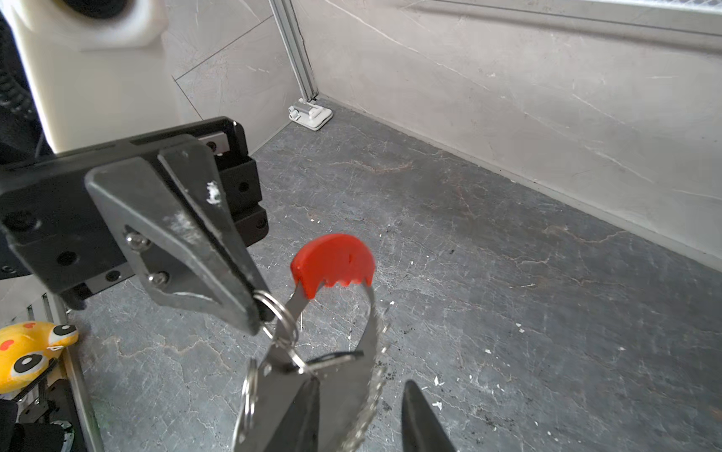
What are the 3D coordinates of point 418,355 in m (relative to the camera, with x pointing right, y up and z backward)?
(0.077, -0.162, -0.375)

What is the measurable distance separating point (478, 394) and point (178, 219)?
0.369 meters

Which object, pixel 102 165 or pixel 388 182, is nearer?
pixel 102 165

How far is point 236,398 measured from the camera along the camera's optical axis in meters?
0.391

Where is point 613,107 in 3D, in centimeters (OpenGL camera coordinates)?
(31.4, 13.7, -35.1)

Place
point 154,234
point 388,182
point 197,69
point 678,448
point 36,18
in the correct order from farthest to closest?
point 197,69 → point 388,182 → point 678,448 → point 154,234 → point 36,18

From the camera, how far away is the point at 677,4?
270 millimetres

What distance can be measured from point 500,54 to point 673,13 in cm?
16.8

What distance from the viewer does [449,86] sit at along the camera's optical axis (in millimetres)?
493

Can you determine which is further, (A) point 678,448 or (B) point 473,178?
(B) point 473,178

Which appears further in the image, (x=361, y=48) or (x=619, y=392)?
(x=361, y=48)

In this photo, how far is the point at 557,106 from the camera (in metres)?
0.393

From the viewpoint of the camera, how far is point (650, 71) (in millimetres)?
308

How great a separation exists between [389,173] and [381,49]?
0.722 feet

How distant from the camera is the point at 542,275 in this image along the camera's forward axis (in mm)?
399

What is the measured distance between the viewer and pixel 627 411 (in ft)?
1.001

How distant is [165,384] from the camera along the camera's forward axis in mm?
422

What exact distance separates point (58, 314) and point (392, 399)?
642mm

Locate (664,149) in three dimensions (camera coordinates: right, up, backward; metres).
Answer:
(0.367, 0.086, -0.341)

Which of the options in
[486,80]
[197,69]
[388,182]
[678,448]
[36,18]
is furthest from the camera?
[197,69]

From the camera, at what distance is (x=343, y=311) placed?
42.9cm

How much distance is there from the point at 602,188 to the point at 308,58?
0.674m

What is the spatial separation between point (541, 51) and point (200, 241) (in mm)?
446
